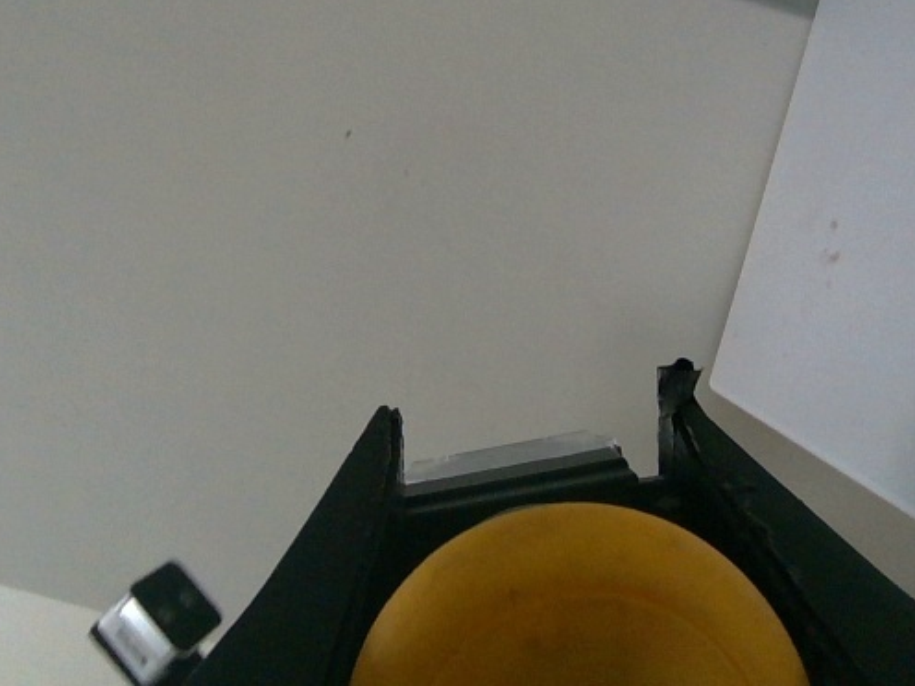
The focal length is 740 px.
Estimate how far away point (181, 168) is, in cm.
68.7
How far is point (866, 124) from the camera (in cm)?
58.1
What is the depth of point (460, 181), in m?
0.702
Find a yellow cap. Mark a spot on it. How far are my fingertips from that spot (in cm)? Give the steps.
Where the fingertips would meet: at (501, 417), depth ~ 10.0 cm
Yellow cap: at (574, 596), depth ~ 6.2 cm
Ahead = object depth - fingertip depth = 6.2 - 10.0 = -3.8 cm
Right of the fingertips ~ 0.3 cm
Down from the fingertips ~ 0.7 cm
Total distance = sqrt(ahead**2 + right**2 + down**2) = sqrt((-3.8)**2 + 0.3**2 + 0.7**2) = 3.9 cm
